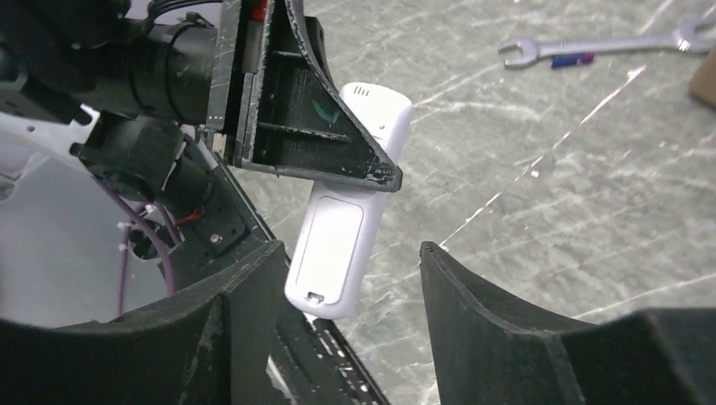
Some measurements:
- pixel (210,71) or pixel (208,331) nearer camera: Pixel (208,331)
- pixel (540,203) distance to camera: 36.3 centimeters
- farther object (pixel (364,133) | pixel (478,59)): Pixel (478,59)
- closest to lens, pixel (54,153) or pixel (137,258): Pixel (54,153)
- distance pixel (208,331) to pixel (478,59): 46.3 centimeters
